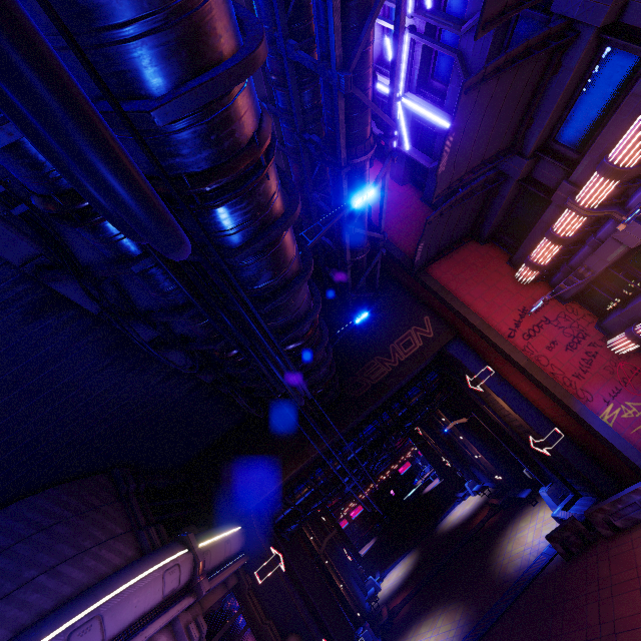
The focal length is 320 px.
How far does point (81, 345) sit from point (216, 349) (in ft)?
8.91

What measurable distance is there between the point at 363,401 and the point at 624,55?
48.7 feet

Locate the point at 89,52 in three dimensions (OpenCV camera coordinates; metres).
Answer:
(-1.75, -2.03, 2.43)

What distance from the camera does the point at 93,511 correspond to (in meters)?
9.41

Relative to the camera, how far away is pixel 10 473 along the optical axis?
809 cm

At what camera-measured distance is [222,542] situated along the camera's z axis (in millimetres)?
11914

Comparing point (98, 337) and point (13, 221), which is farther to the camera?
point (98, 337)

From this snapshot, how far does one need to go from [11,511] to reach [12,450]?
7.72 ft

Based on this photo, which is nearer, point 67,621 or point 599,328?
point 67,621

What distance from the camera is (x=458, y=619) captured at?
48.3 feet

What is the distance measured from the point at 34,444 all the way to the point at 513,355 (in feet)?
55.0

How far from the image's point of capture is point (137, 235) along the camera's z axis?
2703mm

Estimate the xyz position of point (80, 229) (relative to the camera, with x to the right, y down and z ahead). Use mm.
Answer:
(-3035, -1147, 4055)

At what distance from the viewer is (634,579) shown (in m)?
9.83

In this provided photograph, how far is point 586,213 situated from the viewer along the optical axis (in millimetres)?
11367

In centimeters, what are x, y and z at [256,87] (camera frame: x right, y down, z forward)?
(-217, -794, 1092)

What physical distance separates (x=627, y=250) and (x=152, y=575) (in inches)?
726

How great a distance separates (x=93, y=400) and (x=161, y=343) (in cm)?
260

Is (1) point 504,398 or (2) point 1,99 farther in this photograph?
(1) point 504,398

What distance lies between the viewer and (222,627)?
10883 millimetres

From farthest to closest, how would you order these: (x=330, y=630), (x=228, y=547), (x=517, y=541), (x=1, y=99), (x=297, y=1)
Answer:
(x=517, y=541) → (x=330, y=630) → (x=228, y=547) → (x=297, y=1) → (x=1, y=99)

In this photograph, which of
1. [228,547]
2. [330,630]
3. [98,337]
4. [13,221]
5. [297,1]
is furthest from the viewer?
[330,630]

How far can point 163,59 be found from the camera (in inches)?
101
